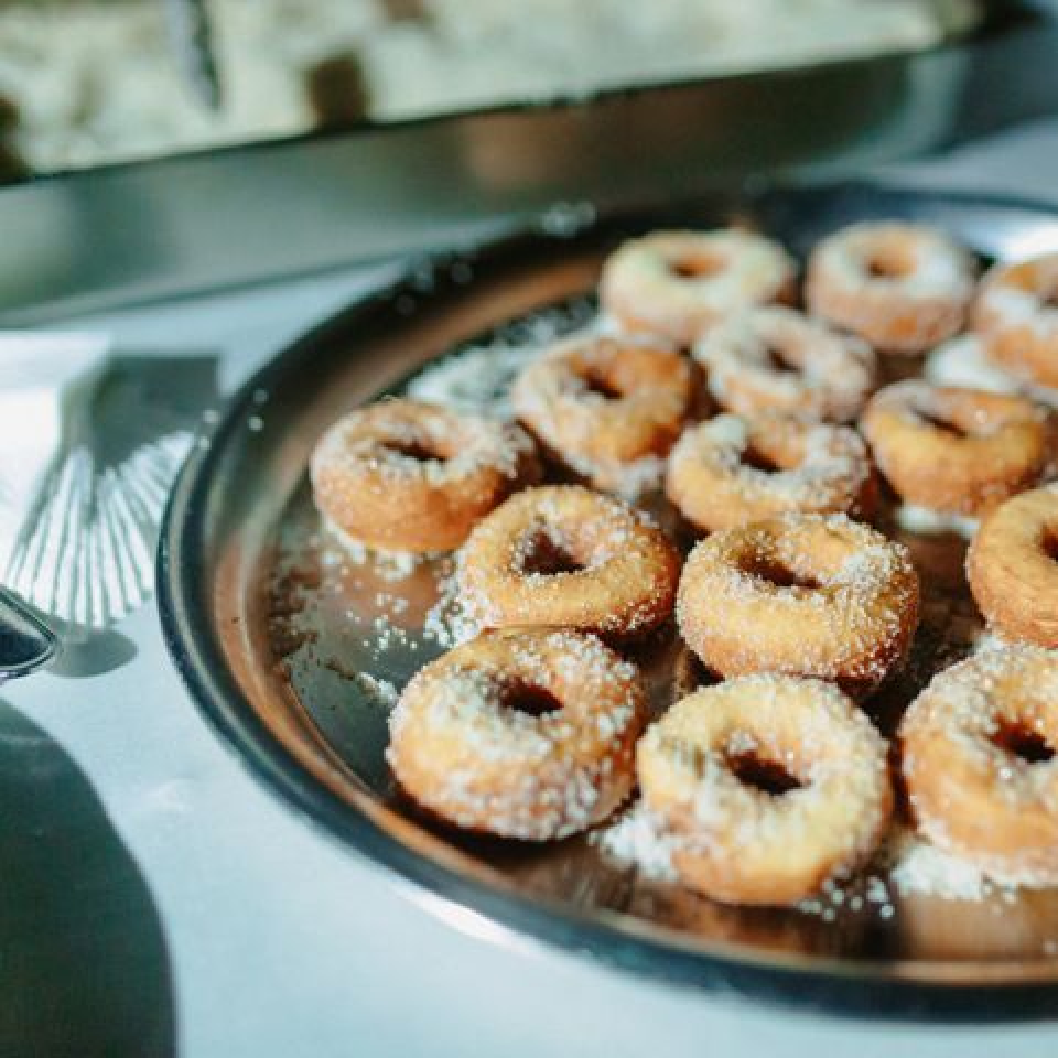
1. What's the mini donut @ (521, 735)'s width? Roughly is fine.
0.05m.
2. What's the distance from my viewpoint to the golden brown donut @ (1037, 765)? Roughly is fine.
0.40m.
